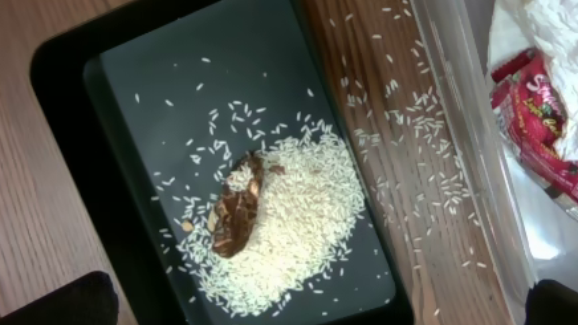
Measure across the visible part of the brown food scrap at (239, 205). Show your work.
Actual span ~ 2.8 cm
Endpoints: (217, 202), (256, 208)
Apparent span = sqrt((256 - 217)**2 + (208 - 202)**2) = 39 px
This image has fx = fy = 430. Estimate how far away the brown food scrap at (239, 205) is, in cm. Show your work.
Distance from the camera = focal length * actual span / apparent span = 430 * 2.8 / 39 = 30.9 cm
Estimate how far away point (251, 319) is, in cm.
33.2
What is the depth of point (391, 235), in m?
0.312
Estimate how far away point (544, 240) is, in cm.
29.8
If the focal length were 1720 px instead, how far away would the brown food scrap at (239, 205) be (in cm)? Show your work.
Distance from the camera = focal length * actual span / apparent span = 1720 * 2.8 / 39 = 123.5 cm
